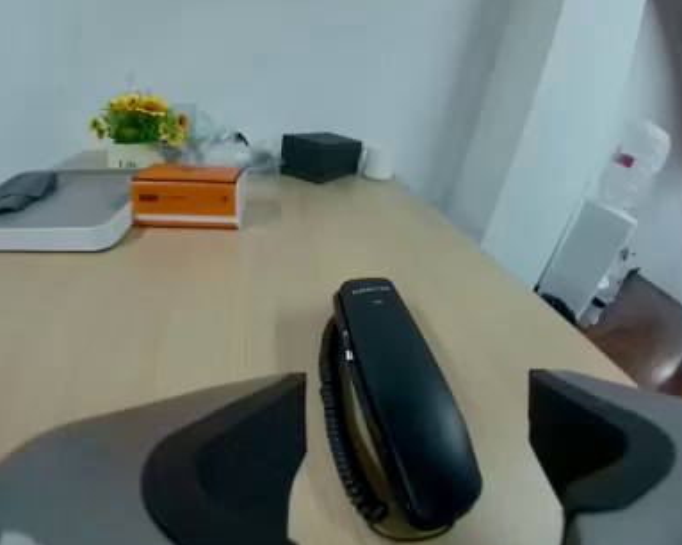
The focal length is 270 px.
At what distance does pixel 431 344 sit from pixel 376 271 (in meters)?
0.125

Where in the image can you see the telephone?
(403, 396)

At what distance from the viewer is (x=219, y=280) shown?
301mm

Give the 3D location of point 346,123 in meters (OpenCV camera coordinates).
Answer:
(-0.002, -0.452, 0.766)

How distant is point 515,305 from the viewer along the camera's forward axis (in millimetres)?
304

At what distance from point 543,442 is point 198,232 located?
42.3 cm

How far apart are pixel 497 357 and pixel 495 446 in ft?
0.318

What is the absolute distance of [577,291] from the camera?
97.5cm

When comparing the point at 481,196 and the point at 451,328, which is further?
the point at 481,196

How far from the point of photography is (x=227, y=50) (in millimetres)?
579

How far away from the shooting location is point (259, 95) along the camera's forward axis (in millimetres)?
670

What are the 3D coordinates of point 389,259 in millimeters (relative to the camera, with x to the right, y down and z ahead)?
(66, -18, 370)

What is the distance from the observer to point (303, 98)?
0.699m

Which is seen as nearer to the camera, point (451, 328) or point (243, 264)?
point (451, 328)

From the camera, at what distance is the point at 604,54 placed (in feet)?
1.476

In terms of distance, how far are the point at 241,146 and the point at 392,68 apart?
1.627 feet

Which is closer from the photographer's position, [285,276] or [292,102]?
[285,276]

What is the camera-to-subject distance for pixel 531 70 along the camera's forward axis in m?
0.554
